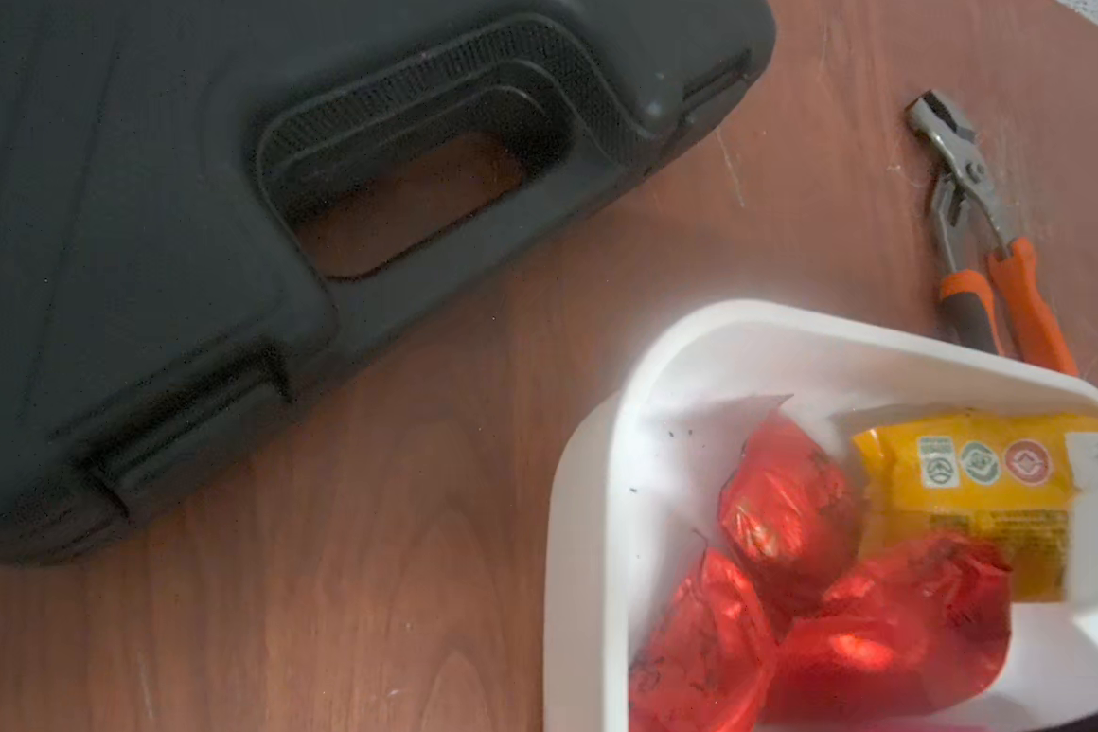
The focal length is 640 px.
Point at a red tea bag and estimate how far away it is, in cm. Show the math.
Location: (900, 646)
Endpoints: (784, 638), (1009, 615)
Size in the image = √((1009 - 784)² + (638 - 615)²) = 226 px
Real size ≈ 7.2 cm
Depth = focal length × real size / size in the image = 640 × 7.2 / 226 = 20.4 cm
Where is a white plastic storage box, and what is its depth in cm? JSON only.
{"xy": [666, 433], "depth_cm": 22.1}
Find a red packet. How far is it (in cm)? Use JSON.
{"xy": [793, 508], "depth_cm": 21.0}
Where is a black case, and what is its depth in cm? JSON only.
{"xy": [74, 50], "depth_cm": 11.1}
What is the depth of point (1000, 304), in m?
0.344
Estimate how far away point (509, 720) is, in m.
0.184
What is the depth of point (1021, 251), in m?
0.338
